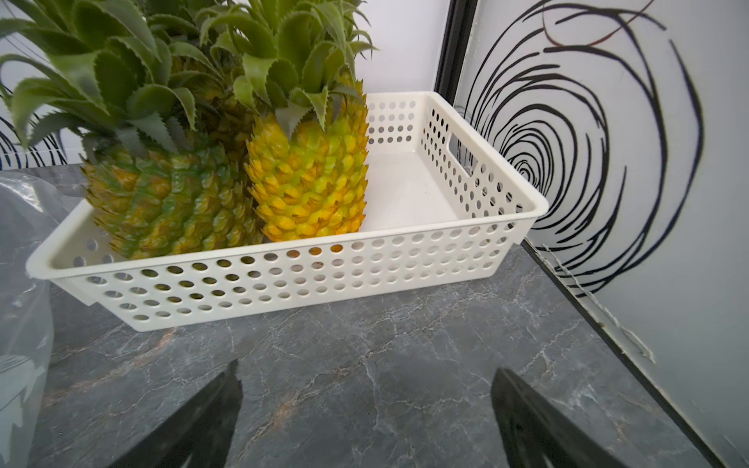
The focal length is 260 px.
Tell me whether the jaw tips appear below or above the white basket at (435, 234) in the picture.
In the picture, the jaw tips are below the white basket at (435, 234).

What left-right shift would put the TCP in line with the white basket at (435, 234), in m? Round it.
0.05 m to the right to line up with the white basket at (435, 234).

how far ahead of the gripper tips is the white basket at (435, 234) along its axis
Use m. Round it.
0.11 m.

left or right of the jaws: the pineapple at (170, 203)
Left, that's it.

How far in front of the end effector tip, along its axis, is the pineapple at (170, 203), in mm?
84 mm along the approach axis.

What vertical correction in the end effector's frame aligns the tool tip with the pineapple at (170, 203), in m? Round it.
The gripper's vertical error to the pineapple at (170, 203), expressed in its own frame, is 0.03 m up.

